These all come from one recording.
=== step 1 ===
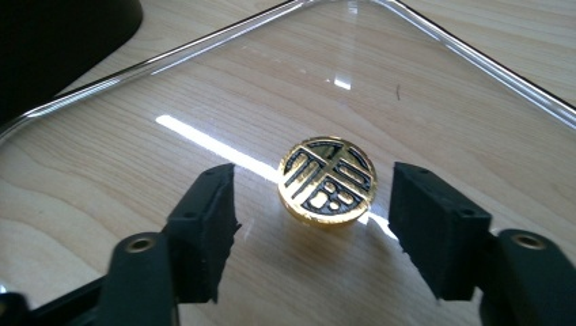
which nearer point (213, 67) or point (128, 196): point (128, 196)
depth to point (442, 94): 15 cm
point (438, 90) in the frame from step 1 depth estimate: 16 cm
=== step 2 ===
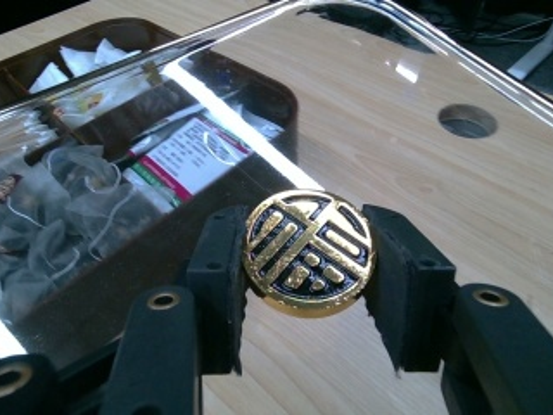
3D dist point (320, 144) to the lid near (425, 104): 12 cm
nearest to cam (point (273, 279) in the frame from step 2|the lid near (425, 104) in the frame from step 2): point (273, 279) in the frame from step 2
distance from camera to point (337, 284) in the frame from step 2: 9 cm
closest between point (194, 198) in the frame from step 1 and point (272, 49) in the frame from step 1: point (194, 198) in the frame from step 1
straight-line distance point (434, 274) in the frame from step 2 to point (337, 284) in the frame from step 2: 2 cm
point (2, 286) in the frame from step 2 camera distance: 18 cm
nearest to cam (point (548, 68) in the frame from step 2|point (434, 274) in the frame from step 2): point (434, 274) in the frame from step 2
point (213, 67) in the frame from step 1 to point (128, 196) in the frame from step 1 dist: 9 cm
